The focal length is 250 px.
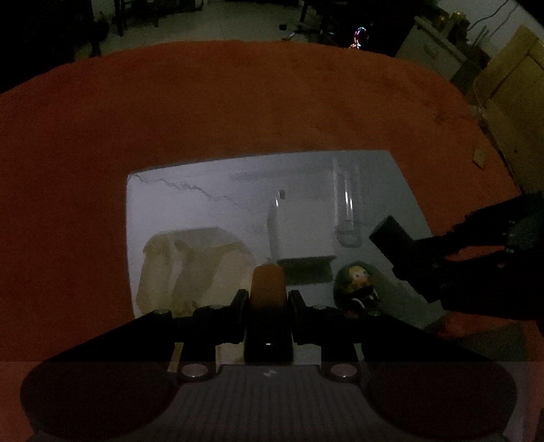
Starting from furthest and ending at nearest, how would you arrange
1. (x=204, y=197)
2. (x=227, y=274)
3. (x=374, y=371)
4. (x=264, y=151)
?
(x=264, y=151) > (x=204, y=197) > (x=227, y=274) > (x=374, y=371)

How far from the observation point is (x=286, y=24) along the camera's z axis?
161.9cm

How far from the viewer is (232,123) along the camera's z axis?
0.351 m

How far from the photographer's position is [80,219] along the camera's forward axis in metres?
0.251

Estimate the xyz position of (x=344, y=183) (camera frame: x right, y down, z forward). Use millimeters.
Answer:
(93, -57, 300)

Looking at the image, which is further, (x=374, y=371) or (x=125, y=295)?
(x=125, y=295)

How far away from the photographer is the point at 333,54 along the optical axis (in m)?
0.529

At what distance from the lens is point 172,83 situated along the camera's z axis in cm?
38.0

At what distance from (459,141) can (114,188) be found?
72.4cm

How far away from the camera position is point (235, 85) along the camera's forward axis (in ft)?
1.300

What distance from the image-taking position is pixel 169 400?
4.3cm

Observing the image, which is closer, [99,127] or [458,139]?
[99,127]

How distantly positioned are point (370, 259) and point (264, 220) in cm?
12.5

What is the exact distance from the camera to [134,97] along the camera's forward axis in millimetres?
353

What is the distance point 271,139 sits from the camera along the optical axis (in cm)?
34.8

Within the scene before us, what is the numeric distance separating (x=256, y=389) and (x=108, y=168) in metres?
0.343

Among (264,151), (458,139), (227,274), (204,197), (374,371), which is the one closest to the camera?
(374,371)

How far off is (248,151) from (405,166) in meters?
0.265

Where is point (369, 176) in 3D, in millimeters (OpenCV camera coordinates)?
(134, -71, 315)

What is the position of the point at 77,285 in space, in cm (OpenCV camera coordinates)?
(-21.7, 6.3, 21.9)

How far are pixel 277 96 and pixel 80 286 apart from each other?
0.414m

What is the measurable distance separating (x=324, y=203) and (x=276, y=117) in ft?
0.658

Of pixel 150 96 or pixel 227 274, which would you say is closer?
pixel 227 274
